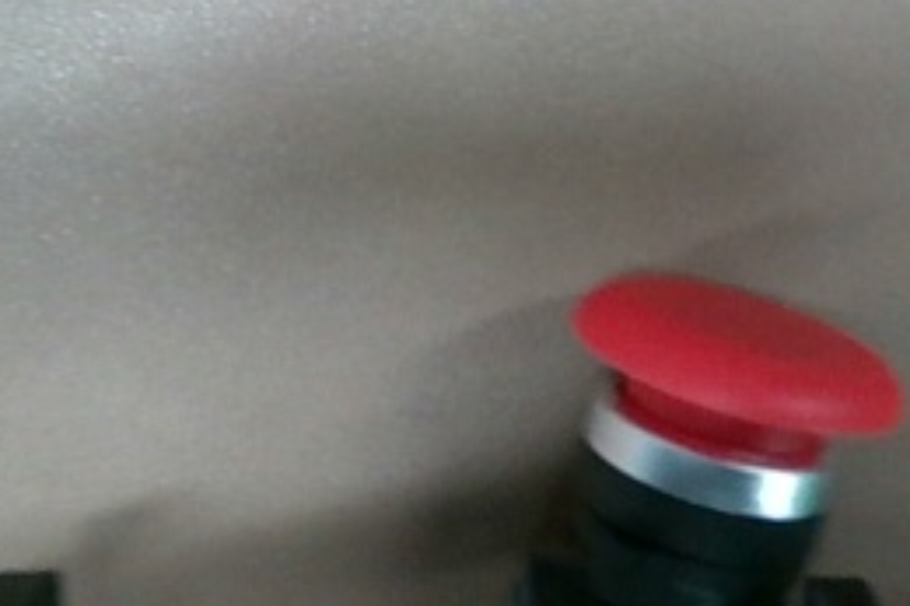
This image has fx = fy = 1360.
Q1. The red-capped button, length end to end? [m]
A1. Along its longest axis, the red-capped button measures 0.037 m.

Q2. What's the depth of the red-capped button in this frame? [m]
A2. Seen from the camera, the red-capped button lies at a depth of 0.146 m.

